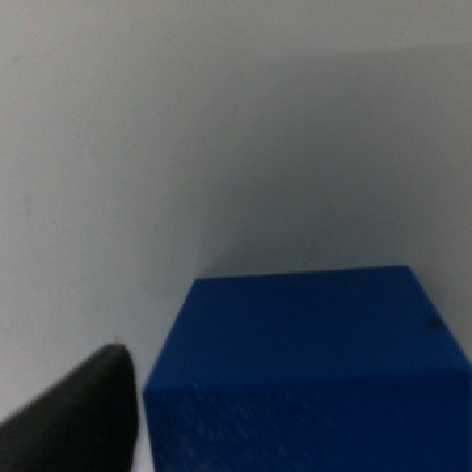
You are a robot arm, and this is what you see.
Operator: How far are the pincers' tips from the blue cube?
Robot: Approx. 1.8 centimeters.
